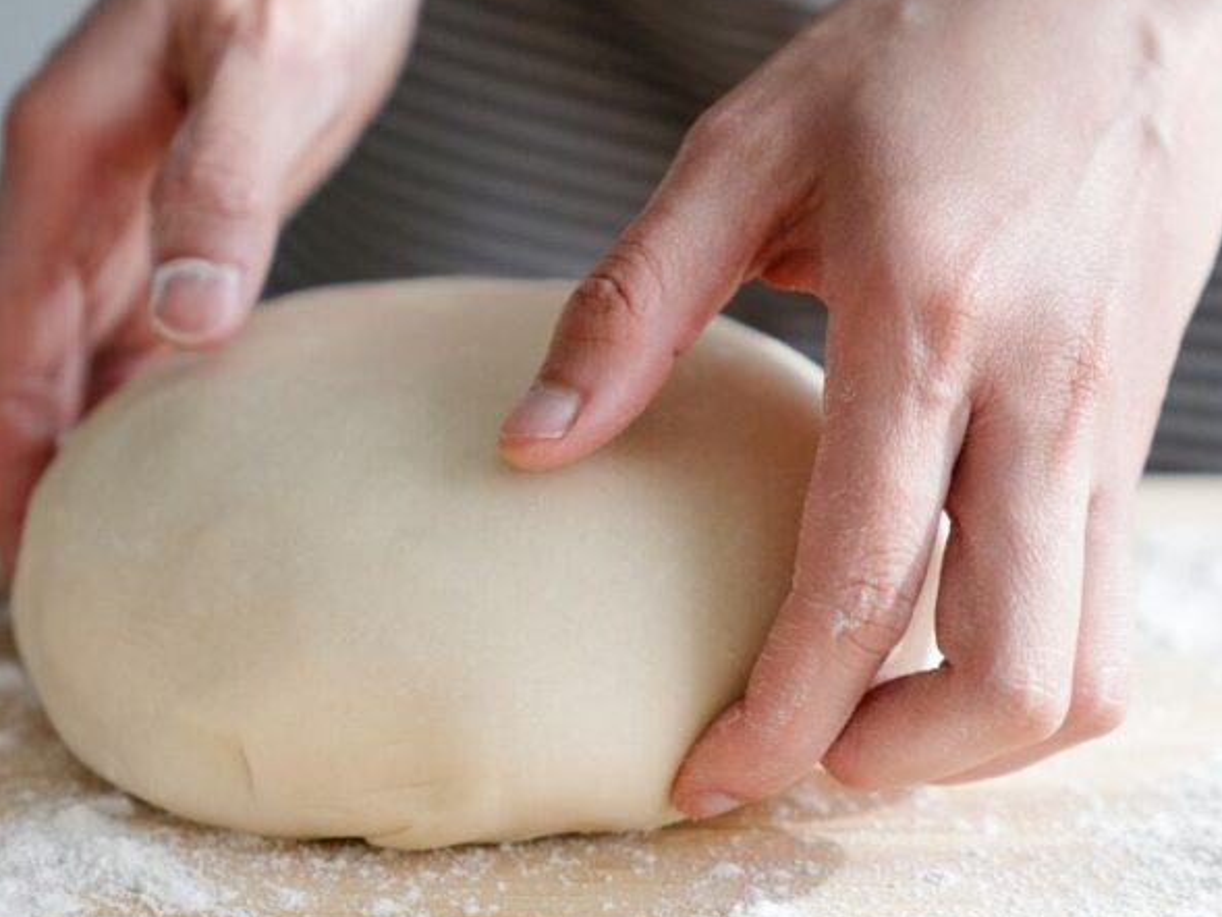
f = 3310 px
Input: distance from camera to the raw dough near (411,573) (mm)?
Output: Approximately 643 millimetres.
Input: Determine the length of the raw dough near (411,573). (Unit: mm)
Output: Roughly 180 millimetres at its longest.
